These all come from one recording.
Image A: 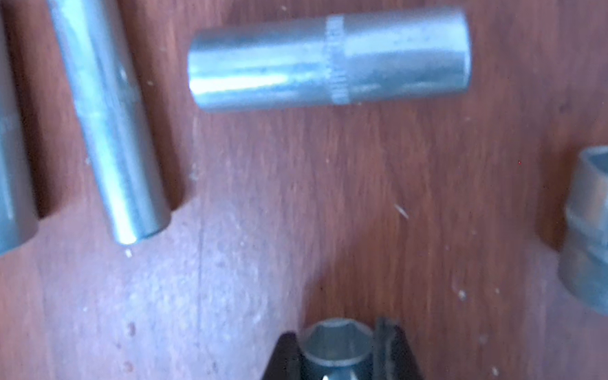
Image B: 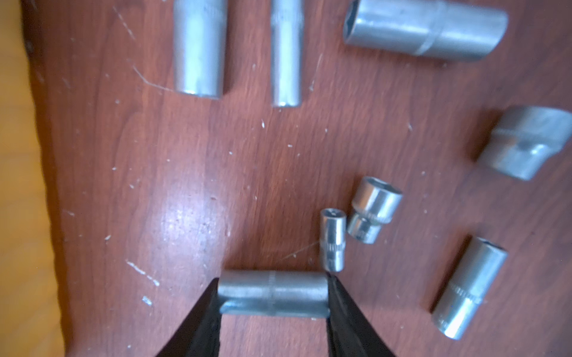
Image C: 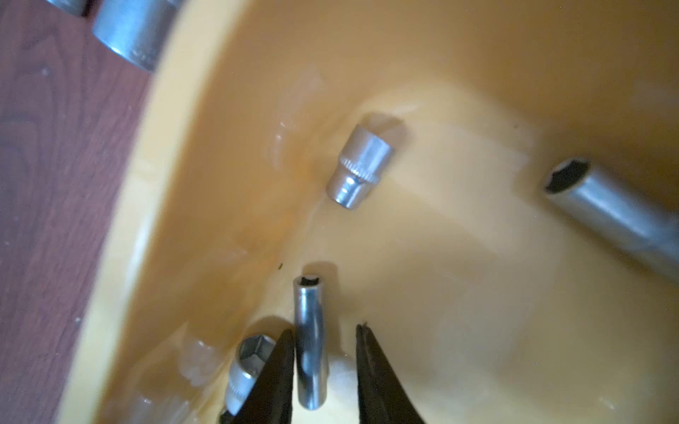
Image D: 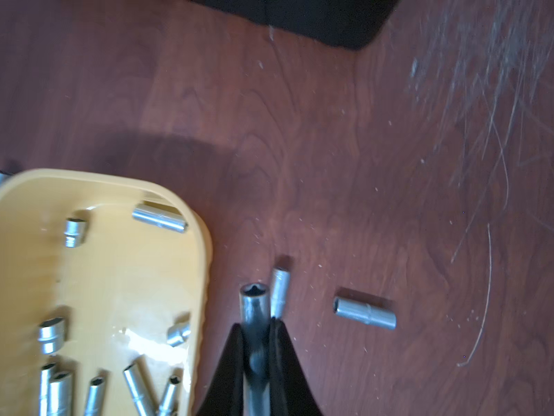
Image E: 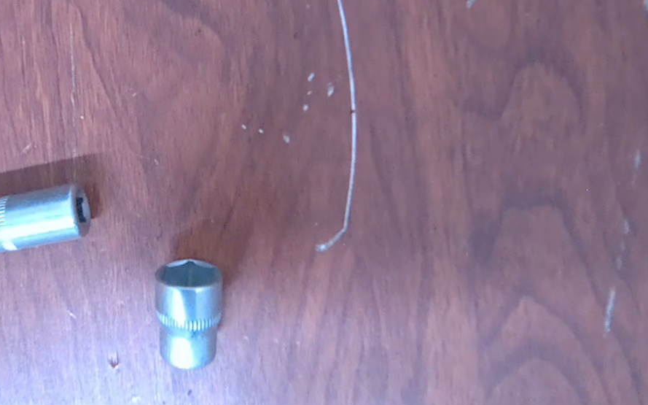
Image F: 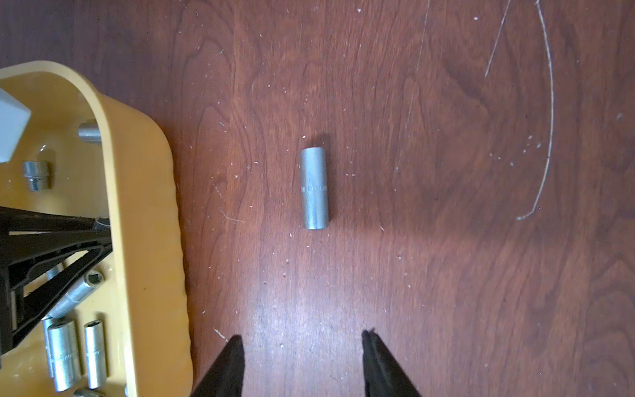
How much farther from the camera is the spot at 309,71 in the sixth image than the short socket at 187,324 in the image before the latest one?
0.055 metres
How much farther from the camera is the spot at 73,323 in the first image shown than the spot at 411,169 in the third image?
0.035 metres
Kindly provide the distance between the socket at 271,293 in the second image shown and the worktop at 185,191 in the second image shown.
0.055 metres
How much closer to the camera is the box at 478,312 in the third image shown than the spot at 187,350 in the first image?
0.026 metres
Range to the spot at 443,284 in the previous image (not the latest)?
0.146 metres
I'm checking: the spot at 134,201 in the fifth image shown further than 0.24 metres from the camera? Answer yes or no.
no
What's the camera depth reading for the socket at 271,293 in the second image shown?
0.083 metres
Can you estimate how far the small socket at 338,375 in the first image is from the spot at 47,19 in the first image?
0.087 metres
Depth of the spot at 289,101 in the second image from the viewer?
0.072 metres
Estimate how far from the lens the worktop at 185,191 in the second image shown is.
0.089 metres
